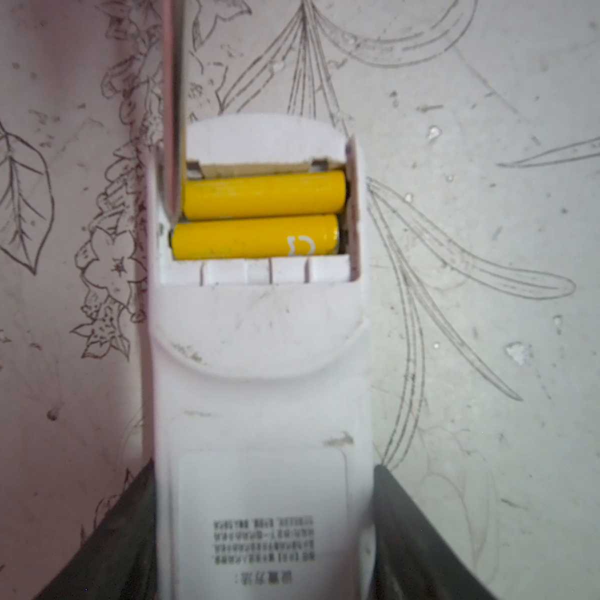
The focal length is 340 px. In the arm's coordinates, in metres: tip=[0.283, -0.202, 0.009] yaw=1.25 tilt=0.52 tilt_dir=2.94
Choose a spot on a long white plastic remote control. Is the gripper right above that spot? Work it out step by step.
Long white plastic remote control: pixel (261, 395)
Spot straight below the gripper: (262, 488)
Gap right in the picture ~ 0.001 m
Gap up in the picture ~ 0.027 m
Picture right, in the arm's axes = (cos(yaw), sin(yaw)) = (cos(1.25), sin(1.25)) = (0.315, 0.949)
Picture up, in the arm's axes = (-sin(yaw), cos(yaw)) = (-0.949, 0.315)
Move = gap right * picture right + gap up * picture up = 0.001 * (0.315, 0.949) + 0.027 * (-0.949, 0.315) = (-0.025, 0.009) m
New position = tip + move = (0.283, -0.202) + (-0.025, 0.009) = (0.258, -0.193) m
Distance to move = sqrt((-0.025)**2 + 0.009**2) = 0.027 m
Lined up (within 0.02 m)? 0.027 >= 0.02, so no
